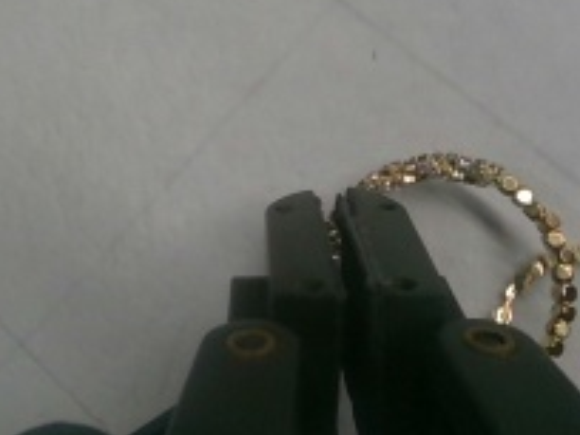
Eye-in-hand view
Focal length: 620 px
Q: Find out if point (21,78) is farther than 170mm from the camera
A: no
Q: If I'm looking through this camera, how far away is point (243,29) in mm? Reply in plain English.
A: 124mm, roughly.
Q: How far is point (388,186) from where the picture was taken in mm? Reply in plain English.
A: It's about 117mm away.
